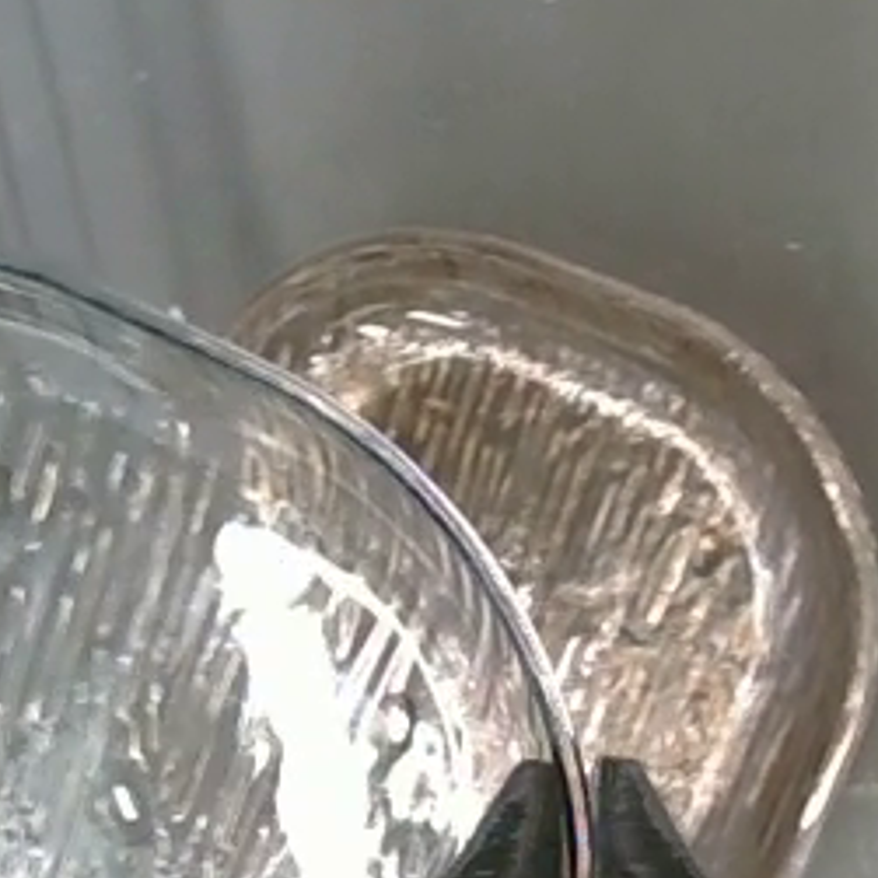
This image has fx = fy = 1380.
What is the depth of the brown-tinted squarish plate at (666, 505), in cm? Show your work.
Physical span ≈ 13.3 cm
Edges: (406, 231), (848, 761)
Apparent span = √((848 - 406)² + (761 - 231)²) = 690 px
Distance from the camera = focal length · physical span / apparent span = 1380 · 13.3 / 690 = 26.6 cm
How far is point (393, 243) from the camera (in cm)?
27.1
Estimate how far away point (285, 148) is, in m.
0.281
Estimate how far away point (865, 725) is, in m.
0.257
